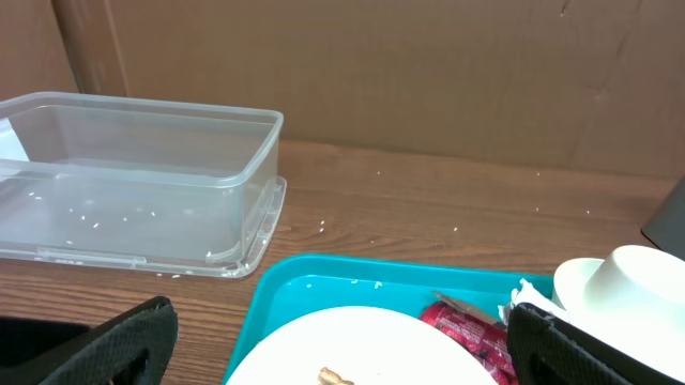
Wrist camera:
Up or down in image to aim the jaws at the red wrapper located at (482, 337) = down
distance, fingertips to the teal tray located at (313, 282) = 9.5 inches
forward distance from fingertips along the tool axis to the red wrapper located at (482, 337) = 4.8 inches
the red wrapper located at (482, 337) offset left or right of the fingertips = right: 4.3 inches
TCP correction for the white plate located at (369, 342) = right: 0.8 inches, down: 5.7 inches
gripper advance to level with the white plate = 4.5 inches
